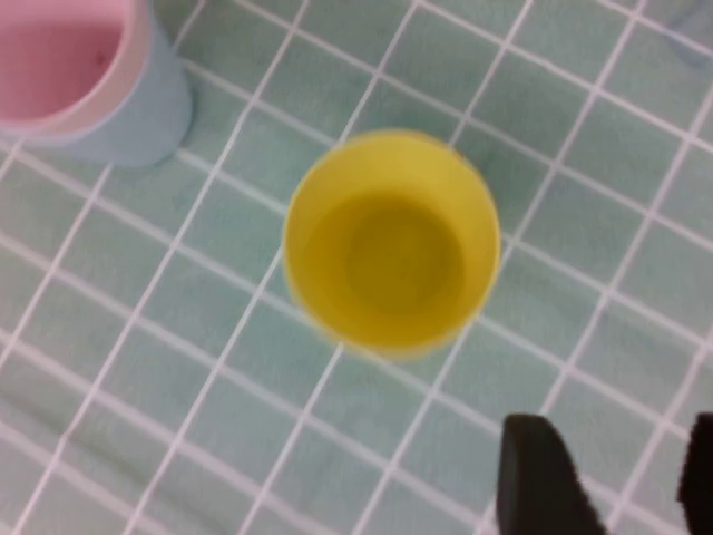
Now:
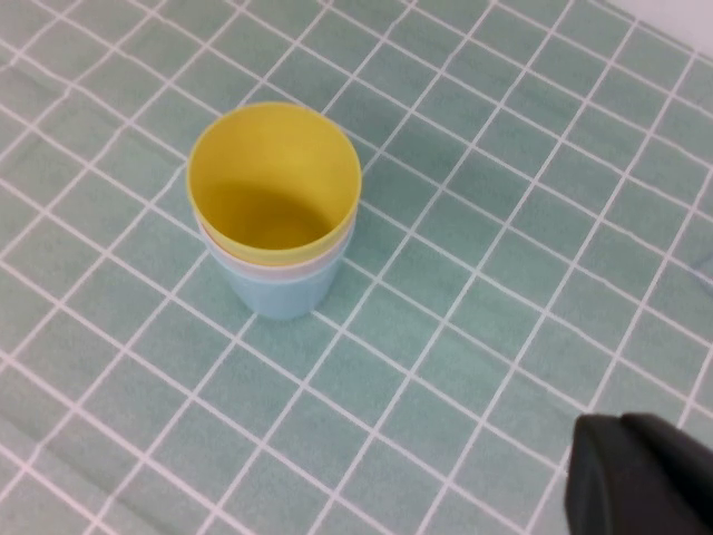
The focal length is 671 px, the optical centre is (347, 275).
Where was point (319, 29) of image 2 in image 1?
out of view
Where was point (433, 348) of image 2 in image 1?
hidden
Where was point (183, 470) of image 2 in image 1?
[60, 360]
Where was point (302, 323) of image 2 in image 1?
[171, 185]
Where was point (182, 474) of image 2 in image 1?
[60, 364]
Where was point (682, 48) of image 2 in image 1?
out of view
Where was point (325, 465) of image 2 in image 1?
[211, 342]
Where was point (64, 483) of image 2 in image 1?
out of view
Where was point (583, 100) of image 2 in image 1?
out of view
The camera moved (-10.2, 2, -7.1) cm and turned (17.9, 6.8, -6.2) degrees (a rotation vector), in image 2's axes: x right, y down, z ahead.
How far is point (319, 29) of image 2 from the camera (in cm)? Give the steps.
Match in image 1: out of view, so can't triangulate
Depth ≈ 47.7 cm
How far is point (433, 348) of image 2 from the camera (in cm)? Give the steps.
Match in image 1: hidden, so can't triangulate
Depth ≈ 39.7 cm
